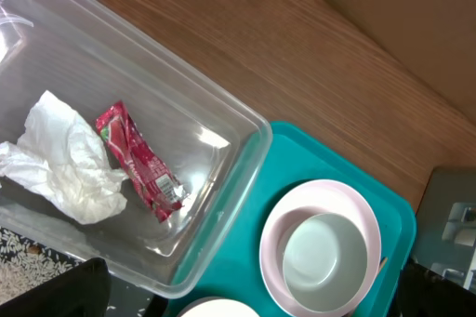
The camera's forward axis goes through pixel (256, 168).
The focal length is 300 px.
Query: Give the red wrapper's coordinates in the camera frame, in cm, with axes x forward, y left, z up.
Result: (33.8, 10.9, -2.1)
